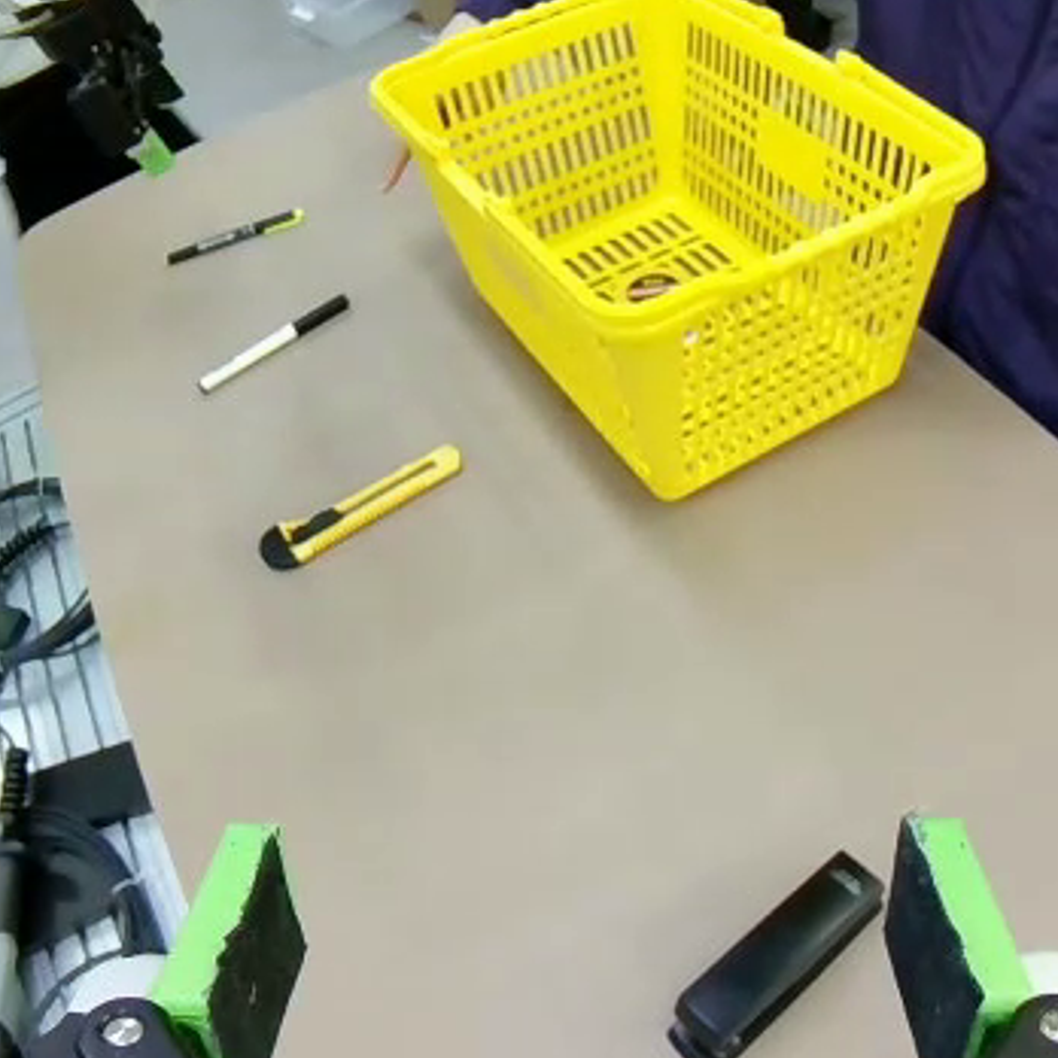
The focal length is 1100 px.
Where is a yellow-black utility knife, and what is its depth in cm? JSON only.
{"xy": [360, 512], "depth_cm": 70.6}
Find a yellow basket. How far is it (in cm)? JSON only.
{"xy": [670, 205], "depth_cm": 86.8}
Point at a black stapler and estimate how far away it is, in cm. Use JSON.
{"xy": [776, 962], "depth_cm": 45.6}
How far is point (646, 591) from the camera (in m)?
0.647
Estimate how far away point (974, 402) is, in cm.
70.3
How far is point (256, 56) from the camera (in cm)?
321.0
